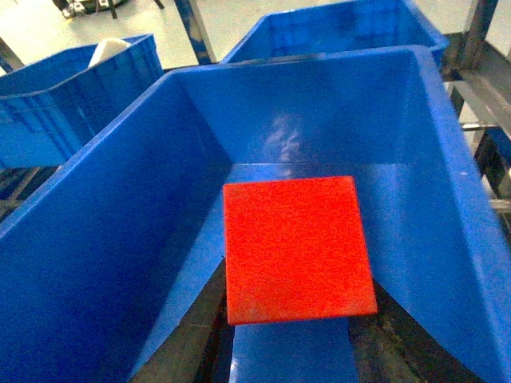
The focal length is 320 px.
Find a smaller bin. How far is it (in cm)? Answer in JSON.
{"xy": [362, 24], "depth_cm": 75.1}
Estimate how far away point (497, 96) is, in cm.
63.7
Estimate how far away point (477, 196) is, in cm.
18.7
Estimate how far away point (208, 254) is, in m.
0.421
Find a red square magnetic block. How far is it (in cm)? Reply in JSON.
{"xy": [297, 258], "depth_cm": 7.4}
